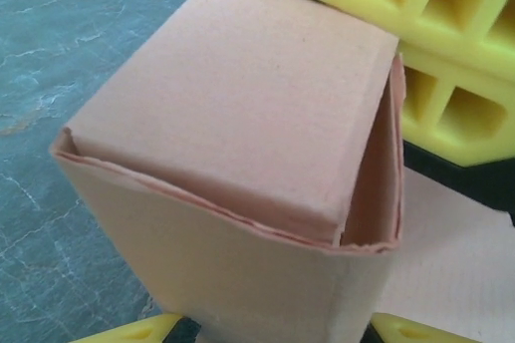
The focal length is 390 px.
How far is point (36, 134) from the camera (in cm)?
17.1
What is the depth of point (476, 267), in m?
0.161
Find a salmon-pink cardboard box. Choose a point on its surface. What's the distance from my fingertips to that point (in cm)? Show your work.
Where the fingertips would meet: pixel (275, 331), depth ≈ 9.4 cm
Salmon-pink cardboard box: pixel (233, 160), depth ≈ 4.7 cm
Forward = object depth − fingertip depth = 4.7 − 9.4 = -4.7 cm
Right of the fingertips ≈ -0.6 cm
Down from the fingertips ≈ -3.8 cm
Distance = √(forward² + right² + down²) = √((-4.7)² + (-0.6)² + (-3.8)²) = 6.1 cm
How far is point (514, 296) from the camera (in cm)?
15.5
